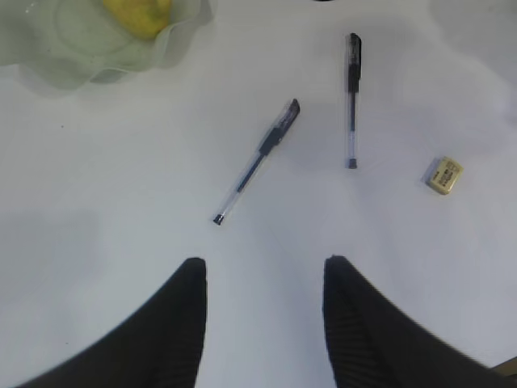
If you measured the eraser seen at (443, 175) with a tape, what would you get along its longest side? Give it in centimetres.

4

What's the eraser seen at (443, 175)'s width? Give it in centimetres.

2

distance camera the plate seen at (48, 56)
Give it in centimetres.

41

